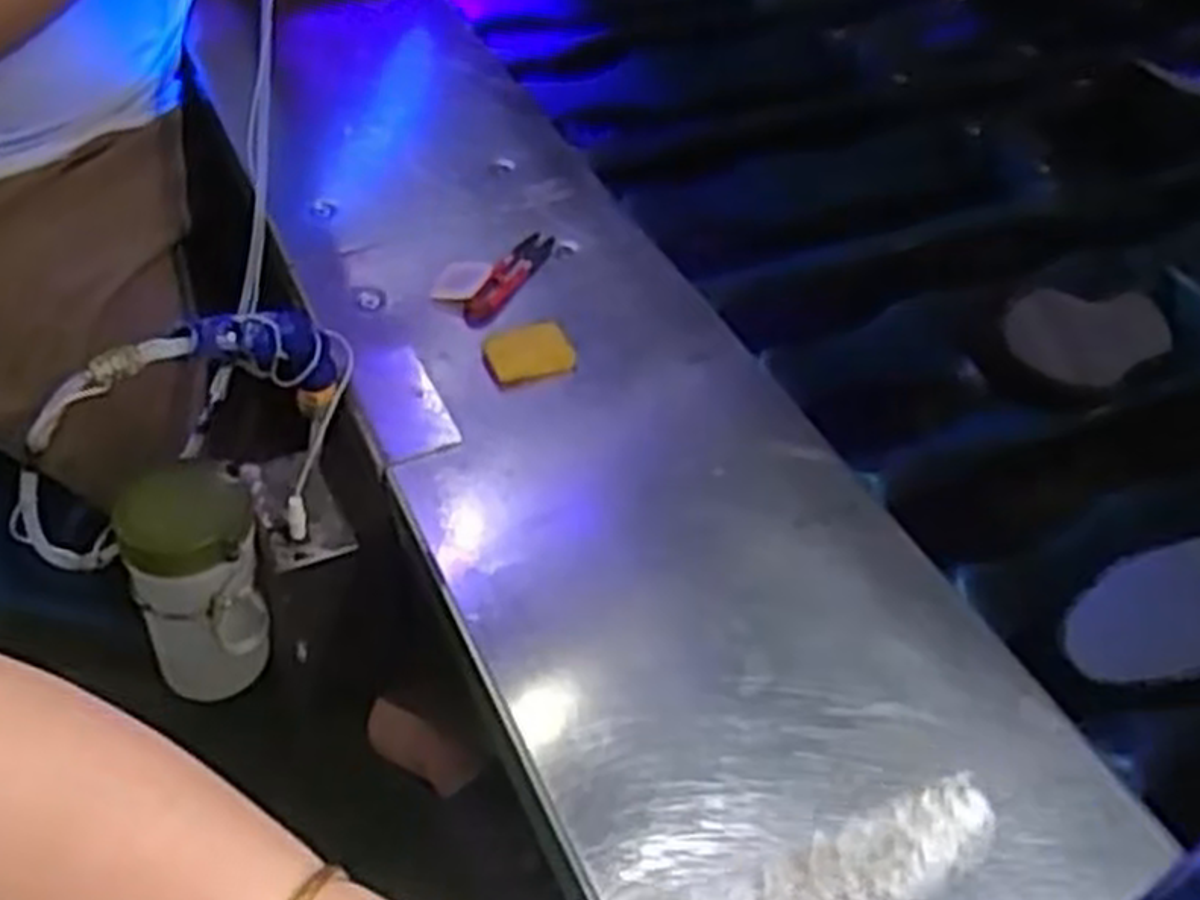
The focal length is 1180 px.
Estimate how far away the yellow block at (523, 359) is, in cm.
71.4
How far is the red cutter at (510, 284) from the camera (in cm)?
77.9
